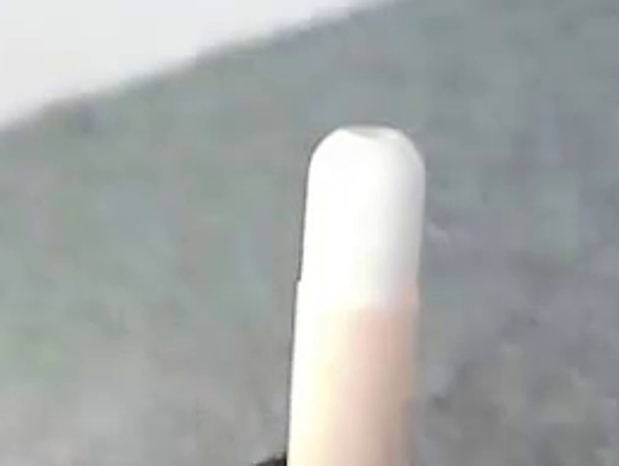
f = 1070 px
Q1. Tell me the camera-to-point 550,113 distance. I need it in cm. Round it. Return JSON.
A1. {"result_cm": 43}

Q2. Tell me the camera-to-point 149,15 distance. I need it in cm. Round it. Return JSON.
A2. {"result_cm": 56}

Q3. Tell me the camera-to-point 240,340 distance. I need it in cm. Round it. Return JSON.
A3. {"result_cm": 45}

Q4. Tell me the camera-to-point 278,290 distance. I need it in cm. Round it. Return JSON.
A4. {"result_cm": 45}

